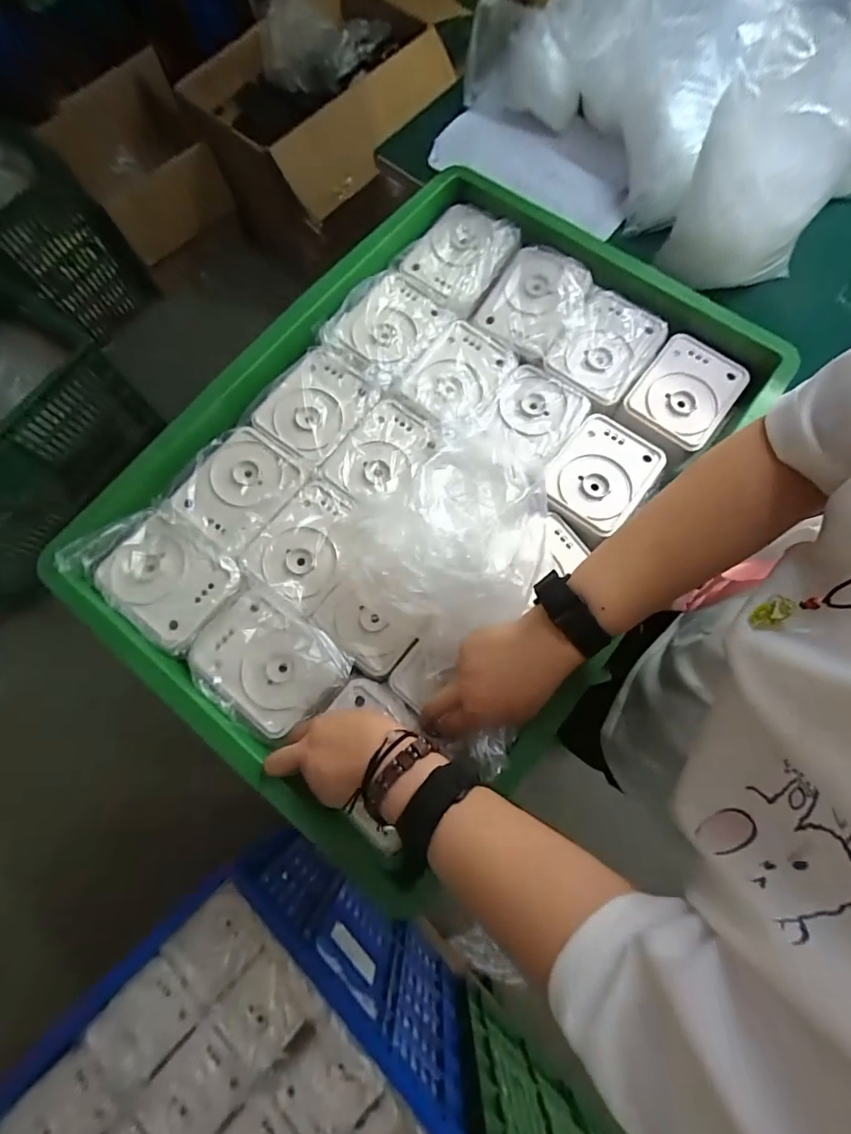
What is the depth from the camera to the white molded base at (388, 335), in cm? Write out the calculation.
Edges: (421, 291), (355, 369)
Real span parallel to the image plane ≈ 11.7 cm
Apparent span = √((421 − 355)² + (369 − 291)²) = 102 px
Focal length ≈ 470 px
Depth = focal length × real span / apparent span = 470 × 11.7 / 102 = 53.9 cm
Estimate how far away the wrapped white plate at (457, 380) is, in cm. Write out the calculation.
Edges: (489, 337), (430, 420)
Real span parallel to the image plane ≈ 11.6 cm
Apparent span = √((489 − 430)² + (420 − 337)²) = 102 px
Depth = focal length × real span / apparent span = 470 × 11.6 / 102 = 53.5 cm
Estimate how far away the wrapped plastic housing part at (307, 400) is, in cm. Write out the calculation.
Edges: (344, 363), (278, 442)
Real span parallel to the image plane ≈ 11.5 cm
Apparent span = √((344 − 278)² + (442 − 363)²) = 103 px
Depth = focal length × real span / apparent span = 470 × 11.5 / 103 = 52.5 cm
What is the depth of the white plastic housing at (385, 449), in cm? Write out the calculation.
Edges: (417, 415), (346, 495)
Real span parallel to the image plane ≈ 11.7 cm
Apparent span = √((417 − 346)² + (495 − 415)²) = 107 px
Depth = focal length × real span / apparent span = 470 × 11.7 / 107 = 51.4 cm
